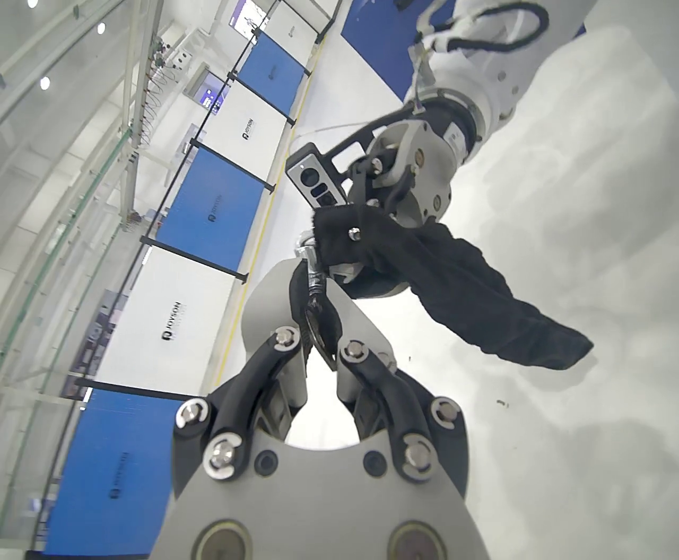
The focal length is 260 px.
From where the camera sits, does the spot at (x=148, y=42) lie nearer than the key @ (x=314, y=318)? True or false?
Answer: false
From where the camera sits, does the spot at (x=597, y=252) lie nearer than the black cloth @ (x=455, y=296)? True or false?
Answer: false
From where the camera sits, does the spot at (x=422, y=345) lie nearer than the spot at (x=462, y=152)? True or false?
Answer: false
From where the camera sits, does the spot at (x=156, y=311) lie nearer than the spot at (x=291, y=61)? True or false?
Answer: true
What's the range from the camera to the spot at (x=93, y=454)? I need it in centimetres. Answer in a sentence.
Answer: From the lens, the spot at (x=93, y=454) is about 194.8 cm away.
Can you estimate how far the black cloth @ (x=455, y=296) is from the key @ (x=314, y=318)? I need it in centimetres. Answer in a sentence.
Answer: Between the key @ (x=314, y=318) and the black cloth @ (x=455, y=296), the distance is 7.2 cm.
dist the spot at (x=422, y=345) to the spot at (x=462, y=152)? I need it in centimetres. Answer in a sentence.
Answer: The estimated distance from the spot at (x=462, y=152) to the spot at (x=422, y=345) is 25.6 cm.
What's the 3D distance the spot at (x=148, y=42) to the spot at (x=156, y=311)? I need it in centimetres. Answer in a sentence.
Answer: A string stretched from the spot at (x=148, y=42) to the spot at (x=156, y=311) would measure 489.9 cm.
